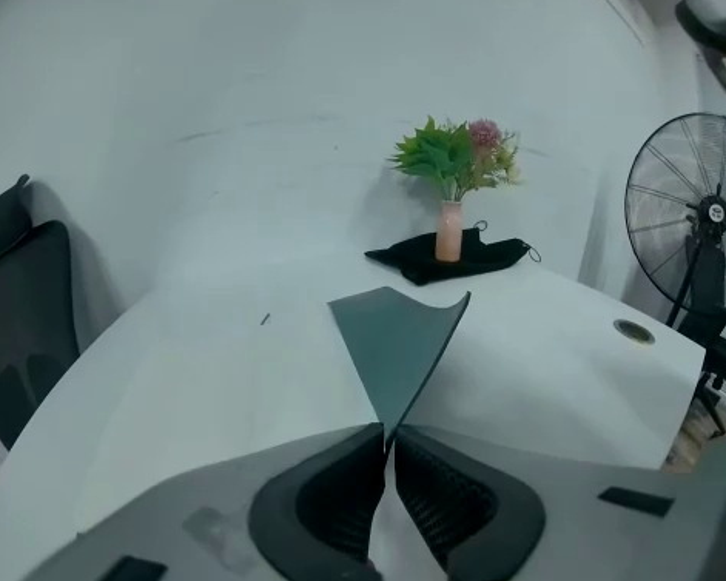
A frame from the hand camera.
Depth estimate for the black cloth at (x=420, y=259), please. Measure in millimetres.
433mm.

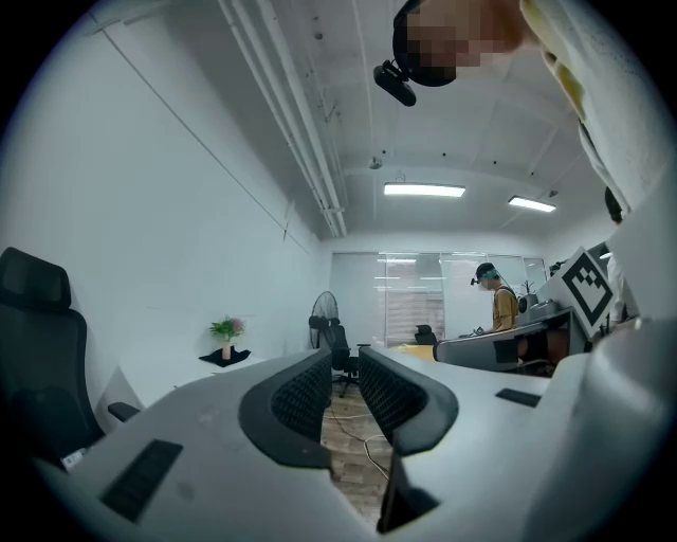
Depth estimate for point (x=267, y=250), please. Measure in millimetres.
1594mm.

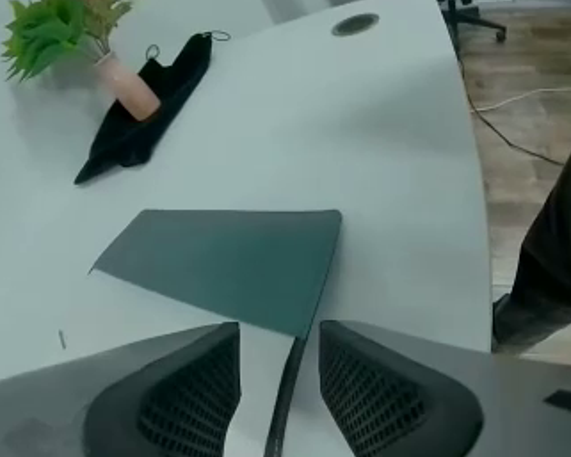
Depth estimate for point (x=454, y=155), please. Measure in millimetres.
149mm.

